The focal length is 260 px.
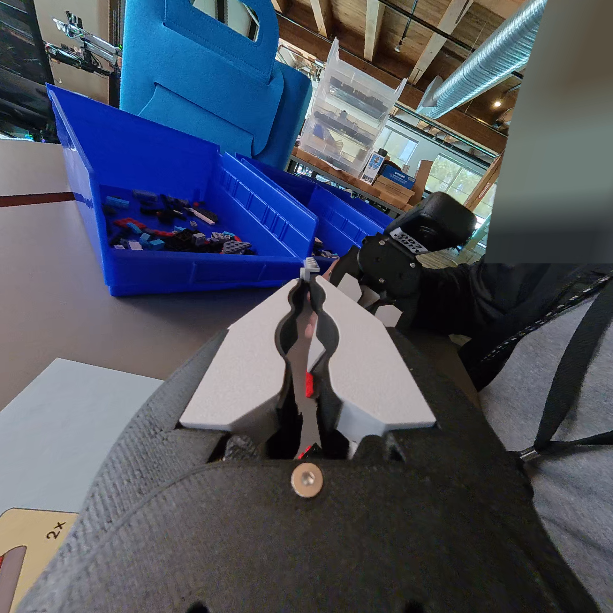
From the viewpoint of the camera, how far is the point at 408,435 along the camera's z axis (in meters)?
0.062

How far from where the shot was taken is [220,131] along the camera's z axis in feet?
1.608

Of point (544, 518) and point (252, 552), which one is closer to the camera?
point (252, 552)

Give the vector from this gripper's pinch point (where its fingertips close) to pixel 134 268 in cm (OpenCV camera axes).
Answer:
(-13.3, -1.3, 4.6)

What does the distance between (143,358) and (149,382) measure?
23 millimetres

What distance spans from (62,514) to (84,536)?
0.348 feet

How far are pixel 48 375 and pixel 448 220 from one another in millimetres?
281

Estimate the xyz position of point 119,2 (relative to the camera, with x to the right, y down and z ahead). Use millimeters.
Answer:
(-2467, -4016, 3400)

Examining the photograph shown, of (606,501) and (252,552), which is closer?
(252,552)

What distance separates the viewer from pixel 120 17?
3.486 m

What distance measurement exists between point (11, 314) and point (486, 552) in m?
0.266

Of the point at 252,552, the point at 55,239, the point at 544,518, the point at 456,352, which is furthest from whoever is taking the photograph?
the point at 456,352

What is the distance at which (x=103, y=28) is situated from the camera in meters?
3.446

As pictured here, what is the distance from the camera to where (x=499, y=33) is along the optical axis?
255.1 cm

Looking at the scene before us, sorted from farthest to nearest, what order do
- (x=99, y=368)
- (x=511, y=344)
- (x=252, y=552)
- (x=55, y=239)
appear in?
(x=511, y=344)
(x=55, y=239)
(x=99, y=368)
(x=252, y=552)

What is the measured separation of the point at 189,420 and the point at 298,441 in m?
0.140

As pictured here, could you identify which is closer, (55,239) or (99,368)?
(99,368)

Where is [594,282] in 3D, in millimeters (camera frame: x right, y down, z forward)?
(286, -24, 255)

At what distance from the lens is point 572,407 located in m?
0.224

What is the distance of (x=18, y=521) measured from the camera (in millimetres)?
106

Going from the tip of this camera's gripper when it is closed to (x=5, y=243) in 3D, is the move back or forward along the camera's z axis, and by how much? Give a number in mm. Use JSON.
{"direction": "forward", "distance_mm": 67}

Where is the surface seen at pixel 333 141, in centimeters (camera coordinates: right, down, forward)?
(15.9, -97.5, 151.7)

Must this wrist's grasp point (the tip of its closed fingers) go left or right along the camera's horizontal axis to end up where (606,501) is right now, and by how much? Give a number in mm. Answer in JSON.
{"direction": "right", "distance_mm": 213}

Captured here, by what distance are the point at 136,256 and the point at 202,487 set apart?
0.194 m

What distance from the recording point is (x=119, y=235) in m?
0.284

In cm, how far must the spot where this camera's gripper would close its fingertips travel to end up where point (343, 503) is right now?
11.8

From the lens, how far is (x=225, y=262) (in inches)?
9.77
